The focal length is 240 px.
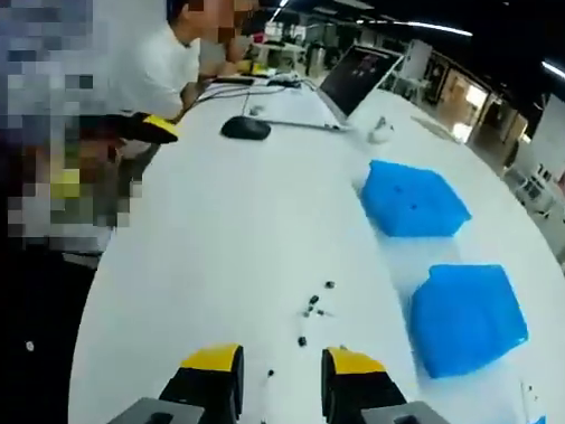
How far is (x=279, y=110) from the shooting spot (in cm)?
57.5

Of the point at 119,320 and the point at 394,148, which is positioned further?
the point at 394,148

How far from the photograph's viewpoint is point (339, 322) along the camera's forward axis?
8.14 inches

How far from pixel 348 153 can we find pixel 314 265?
29.9 centimetres

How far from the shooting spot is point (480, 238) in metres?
0.346

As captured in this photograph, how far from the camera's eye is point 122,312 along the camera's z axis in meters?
0.178

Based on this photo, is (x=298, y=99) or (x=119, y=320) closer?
(x=119, y=320)

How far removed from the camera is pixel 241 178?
0.353 meters

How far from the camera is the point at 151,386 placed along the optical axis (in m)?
0.135

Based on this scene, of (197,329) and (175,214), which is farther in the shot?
(175,214)

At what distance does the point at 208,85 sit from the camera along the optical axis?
780 millimetres

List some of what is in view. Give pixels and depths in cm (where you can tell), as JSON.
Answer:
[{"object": "laptop", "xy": [360, 73], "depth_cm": 54.0}, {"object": "bins", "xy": [411, 200]}, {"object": "resistors", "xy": [313, 300], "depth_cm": 21.9}]

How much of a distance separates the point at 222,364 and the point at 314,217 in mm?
250

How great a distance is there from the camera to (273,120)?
1.706ft

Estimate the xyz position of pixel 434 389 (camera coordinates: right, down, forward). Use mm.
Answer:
(159, 177, 152)

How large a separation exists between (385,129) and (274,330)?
1.852 feet

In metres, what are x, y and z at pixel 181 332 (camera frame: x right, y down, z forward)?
(-0.092, 0.107, 0.179)

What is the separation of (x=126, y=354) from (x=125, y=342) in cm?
1.1
